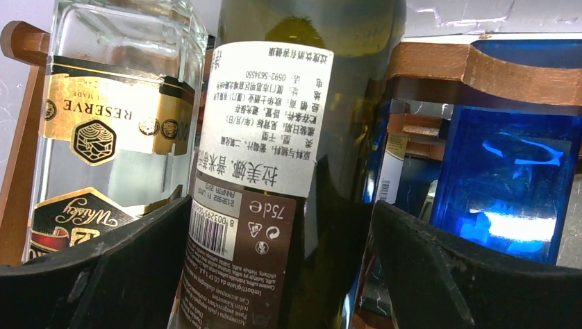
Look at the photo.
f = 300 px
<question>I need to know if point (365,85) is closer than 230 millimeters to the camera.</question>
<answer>yes</answer>
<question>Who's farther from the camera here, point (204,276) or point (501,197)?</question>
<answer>point (501,197)</answer>
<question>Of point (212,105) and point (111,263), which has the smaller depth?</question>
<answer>point (111,263)</answer>
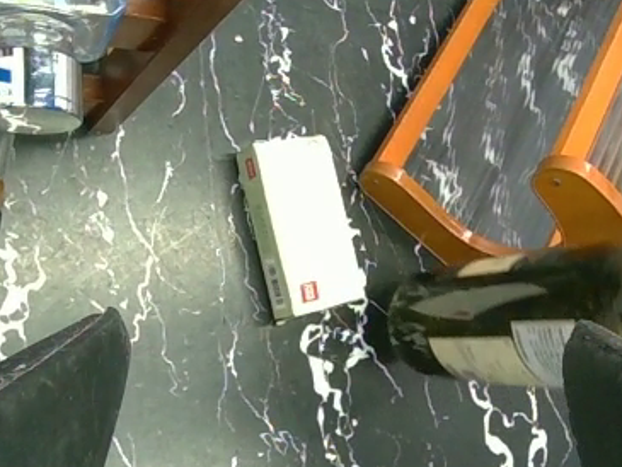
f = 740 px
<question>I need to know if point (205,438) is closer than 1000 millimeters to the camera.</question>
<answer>yes</answer>
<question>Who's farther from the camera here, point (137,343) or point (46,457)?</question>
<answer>point (137,343)</answer>
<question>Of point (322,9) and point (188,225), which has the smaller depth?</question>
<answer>point (188,225)</answer>
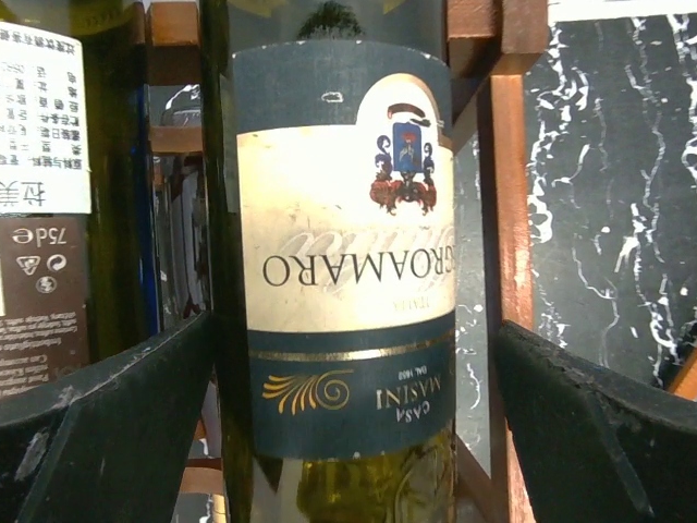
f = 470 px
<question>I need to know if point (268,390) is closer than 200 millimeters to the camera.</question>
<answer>yes</answer>
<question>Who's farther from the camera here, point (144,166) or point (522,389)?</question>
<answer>point (144,166)</answer>
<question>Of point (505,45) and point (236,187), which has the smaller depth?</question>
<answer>point (236,187)</answer>
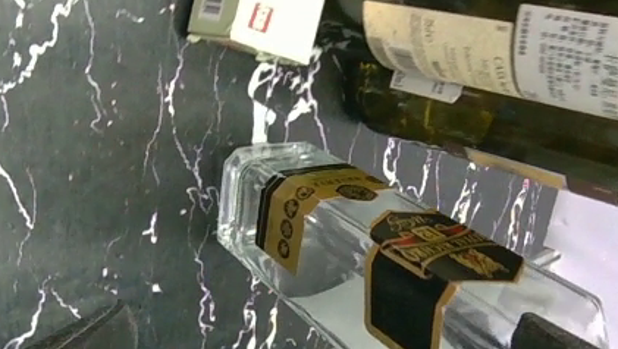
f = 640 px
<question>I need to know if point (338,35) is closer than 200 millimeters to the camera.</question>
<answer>no</answer>
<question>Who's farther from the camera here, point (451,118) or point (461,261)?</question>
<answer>point (451,118)</answer>
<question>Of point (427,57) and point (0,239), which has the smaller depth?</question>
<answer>point (0,239)</answer>
